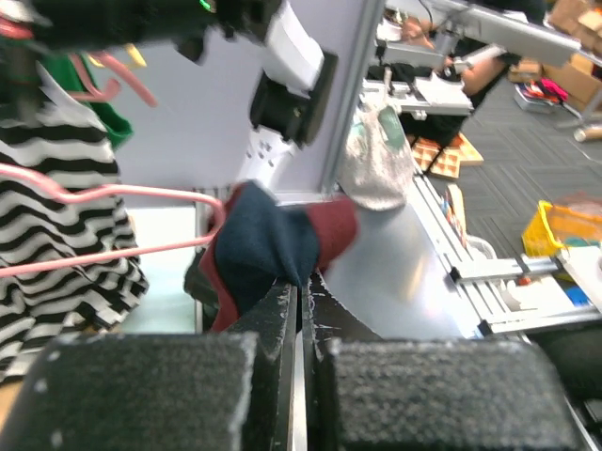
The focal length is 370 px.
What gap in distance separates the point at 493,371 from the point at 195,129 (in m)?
0.74

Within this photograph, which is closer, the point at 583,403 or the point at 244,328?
the point at 244,328

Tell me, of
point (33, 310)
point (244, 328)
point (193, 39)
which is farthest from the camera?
point (33, 310)

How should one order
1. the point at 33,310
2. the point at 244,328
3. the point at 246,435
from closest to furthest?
the point at 246,435, the point at 244,328, the point at 33,310

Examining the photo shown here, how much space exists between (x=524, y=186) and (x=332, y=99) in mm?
2333

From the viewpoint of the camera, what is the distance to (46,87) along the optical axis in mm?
296

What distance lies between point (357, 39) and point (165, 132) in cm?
39.0

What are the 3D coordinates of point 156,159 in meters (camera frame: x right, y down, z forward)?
(-0.298, -0.140, 0.739)

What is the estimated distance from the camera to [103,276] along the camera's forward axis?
48.8 centimetres

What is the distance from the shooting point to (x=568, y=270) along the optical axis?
770 millimetres

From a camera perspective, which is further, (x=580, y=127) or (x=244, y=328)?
(x=580, y=127)

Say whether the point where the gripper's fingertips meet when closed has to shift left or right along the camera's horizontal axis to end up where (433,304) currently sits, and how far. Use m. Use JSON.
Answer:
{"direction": "right", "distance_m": 0.247}

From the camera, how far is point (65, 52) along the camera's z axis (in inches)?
7.36

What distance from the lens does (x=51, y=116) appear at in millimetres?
315

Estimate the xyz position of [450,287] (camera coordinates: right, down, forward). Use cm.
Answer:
(29.2, 11.8, 73.4)

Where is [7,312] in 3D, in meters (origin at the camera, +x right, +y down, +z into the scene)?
(-0.427, 0.121, 0.524)

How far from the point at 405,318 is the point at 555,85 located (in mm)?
3792

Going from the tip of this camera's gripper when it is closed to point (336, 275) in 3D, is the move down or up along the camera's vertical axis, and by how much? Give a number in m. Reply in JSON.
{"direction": "down", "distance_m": 0.074}

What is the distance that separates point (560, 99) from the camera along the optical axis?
10.999ft

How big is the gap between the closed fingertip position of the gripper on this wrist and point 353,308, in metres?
0.54

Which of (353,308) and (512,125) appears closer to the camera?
(353,308)

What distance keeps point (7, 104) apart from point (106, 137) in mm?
189

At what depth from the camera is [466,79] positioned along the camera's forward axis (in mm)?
1292

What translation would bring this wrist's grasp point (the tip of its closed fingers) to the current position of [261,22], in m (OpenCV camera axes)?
(-0.032, -0.181, 0.139)

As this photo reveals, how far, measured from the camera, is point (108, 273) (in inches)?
19.38

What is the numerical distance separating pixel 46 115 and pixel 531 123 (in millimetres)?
3773

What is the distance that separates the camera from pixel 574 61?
11.140 ft
